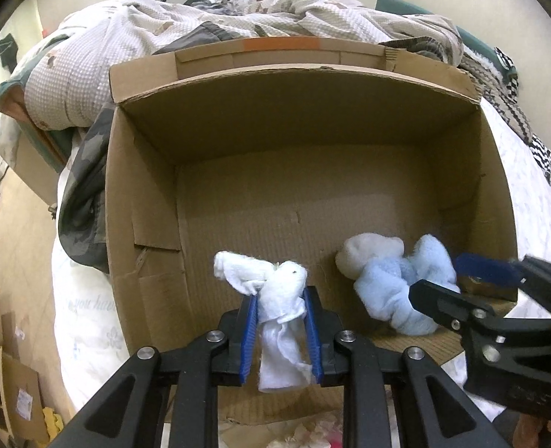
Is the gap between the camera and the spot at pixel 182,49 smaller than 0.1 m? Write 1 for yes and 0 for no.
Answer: 0
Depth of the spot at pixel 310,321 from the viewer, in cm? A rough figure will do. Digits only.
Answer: 9
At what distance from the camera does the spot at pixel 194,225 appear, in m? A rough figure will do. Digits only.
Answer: 0.19
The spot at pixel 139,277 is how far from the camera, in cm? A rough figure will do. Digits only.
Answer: 11
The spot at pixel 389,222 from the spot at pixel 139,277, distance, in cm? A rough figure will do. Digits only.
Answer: 21
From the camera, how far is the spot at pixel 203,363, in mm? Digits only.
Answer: 62
